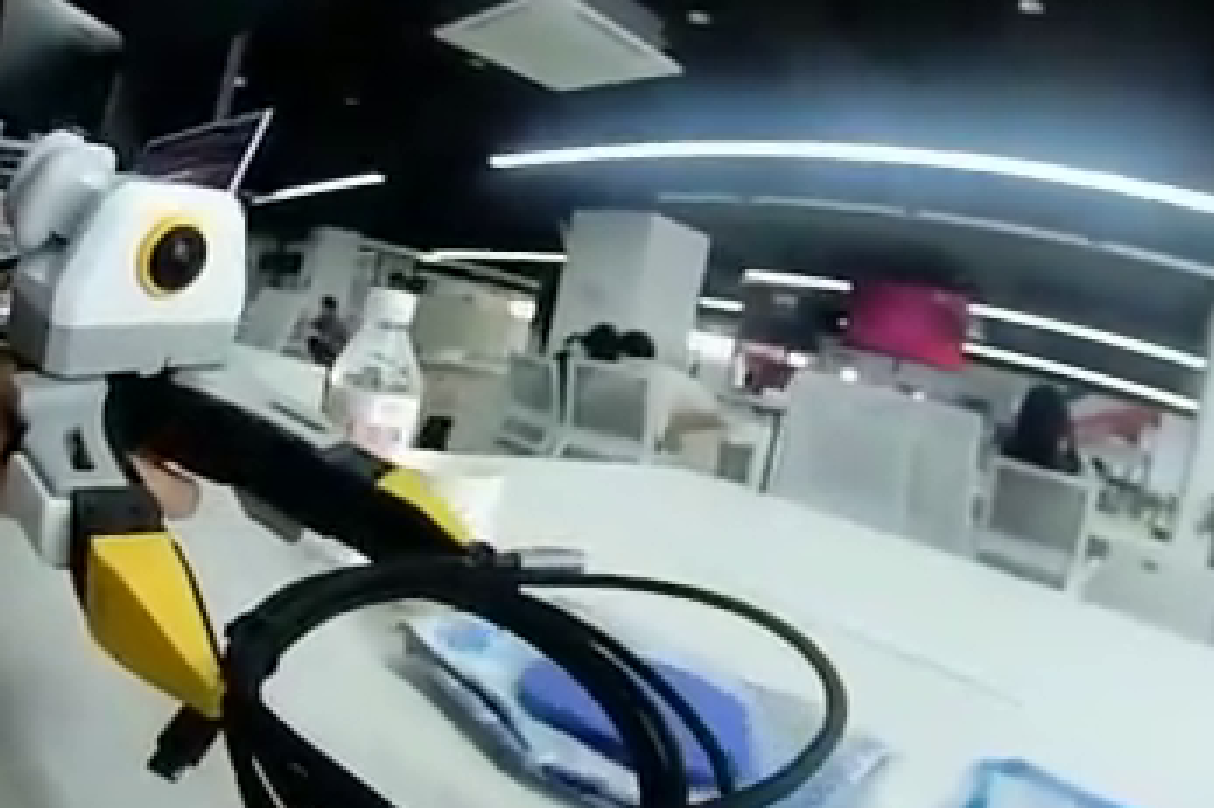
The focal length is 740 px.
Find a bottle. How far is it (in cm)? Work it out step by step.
Position in the image: (372, 393)
Edges: (330, 372), (418, 372)
Size in the image = 418 - 330 = 88 px
Physical size: about 5.7 cm
Depth = focal length * physical size / size in the image = 740 * 5.7 / 88 = 47.9 cm
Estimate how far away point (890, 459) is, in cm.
148.0
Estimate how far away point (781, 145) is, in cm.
381.0
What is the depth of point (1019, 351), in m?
4.38
